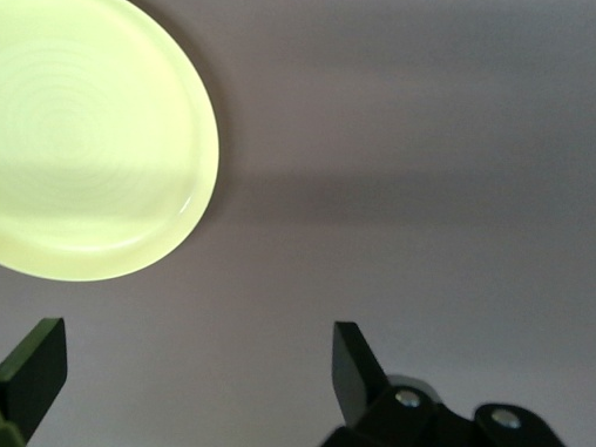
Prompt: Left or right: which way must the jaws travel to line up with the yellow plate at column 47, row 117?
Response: Left.

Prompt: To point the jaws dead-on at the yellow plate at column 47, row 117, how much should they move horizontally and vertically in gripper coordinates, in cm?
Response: 9.6 centimetres to the left; 7.6 centimetres up.

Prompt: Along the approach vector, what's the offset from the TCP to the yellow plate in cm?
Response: 10.8 centimetres.

